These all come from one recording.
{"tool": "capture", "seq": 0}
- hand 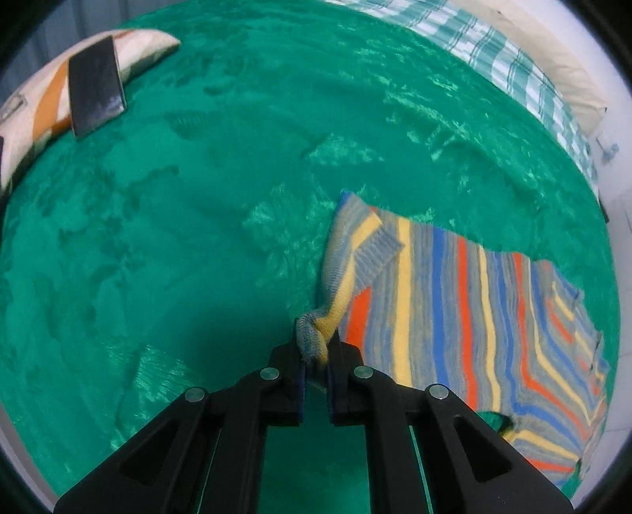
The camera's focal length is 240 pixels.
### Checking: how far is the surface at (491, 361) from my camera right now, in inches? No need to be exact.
I'd estimate 5 inches.

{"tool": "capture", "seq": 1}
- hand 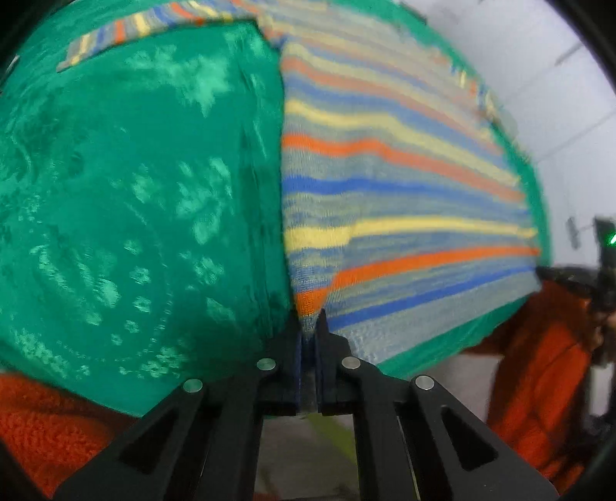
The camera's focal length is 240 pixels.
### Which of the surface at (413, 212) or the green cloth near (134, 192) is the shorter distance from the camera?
It's the green cloth near (134, 192).

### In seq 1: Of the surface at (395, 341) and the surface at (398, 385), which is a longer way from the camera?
The surface at (395, 341), it's more distant.

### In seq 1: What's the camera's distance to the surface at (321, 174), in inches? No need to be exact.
5 inches.

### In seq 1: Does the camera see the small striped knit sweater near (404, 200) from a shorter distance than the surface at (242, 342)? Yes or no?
No

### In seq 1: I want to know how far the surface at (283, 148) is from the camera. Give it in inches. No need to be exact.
Its depth is about 5 inches.

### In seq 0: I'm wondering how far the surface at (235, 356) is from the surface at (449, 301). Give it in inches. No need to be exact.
6 inches or so.

